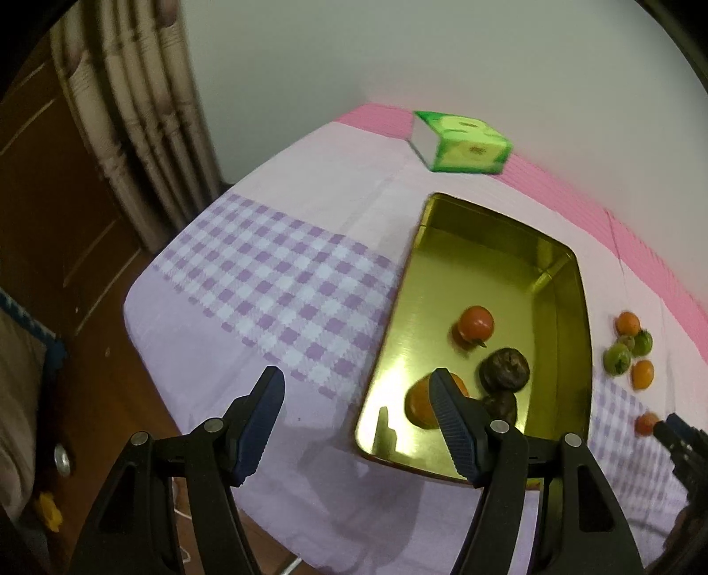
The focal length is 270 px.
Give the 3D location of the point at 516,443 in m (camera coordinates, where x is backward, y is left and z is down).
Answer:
(-0.062, -0.048, 0.043)

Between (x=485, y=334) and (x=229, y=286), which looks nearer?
(x=485, y=334)

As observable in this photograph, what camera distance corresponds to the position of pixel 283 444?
0.164 meters

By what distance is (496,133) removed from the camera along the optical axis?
1.022 ft

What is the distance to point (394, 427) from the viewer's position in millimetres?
174

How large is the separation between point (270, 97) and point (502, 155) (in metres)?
0.607

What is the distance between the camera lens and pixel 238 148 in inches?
30.53

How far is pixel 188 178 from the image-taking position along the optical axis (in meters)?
0.800

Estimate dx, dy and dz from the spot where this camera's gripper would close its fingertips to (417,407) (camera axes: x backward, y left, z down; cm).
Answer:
(-3.2, -4.1, 3.5)

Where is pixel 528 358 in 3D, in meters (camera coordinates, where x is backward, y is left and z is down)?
(-0.203, -0.155, 0.052)

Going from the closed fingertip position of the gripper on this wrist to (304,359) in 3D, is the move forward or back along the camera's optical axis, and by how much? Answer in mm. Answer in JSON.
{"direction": "forward", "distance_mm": 68}

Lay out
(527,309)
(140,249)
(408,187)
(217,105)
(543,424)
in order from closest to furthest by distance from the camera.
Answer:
(543,424), (527,309), (408,187), (217,105), (140,249)

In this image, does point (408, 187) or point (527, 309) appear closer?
point (527, 309)

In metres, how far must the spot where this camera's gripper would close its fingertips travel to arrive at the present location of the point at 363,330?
0.083

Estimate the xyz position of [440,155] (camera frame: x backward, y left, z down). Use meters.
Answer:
(-0.312, -0.113, -0.191)

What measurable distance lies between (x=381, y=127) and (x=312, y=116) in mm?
275

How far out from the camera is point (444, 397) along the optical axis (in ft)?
0.313

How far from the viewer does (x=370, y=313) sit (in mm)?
220

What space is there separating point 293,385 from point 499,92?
0.551 meters

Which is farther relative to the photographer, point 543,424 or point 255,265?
point 255,265

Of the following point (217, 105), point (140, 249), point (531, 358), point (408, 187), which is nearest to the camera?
point (531, 358)

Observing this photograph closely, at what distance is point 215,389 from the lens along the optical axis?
0.180 metres

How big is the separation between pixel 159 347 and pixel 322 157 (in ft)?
1.018

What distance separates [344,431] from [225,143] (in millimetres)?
1006

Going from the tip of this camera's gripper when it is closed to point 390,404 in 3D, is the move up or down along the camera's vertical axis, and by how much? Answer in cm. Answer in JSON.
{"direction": "down", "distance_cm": 4.0}

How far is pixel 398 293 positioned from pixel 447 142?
0.247m

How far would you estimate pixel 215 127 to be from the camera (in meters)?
0.735
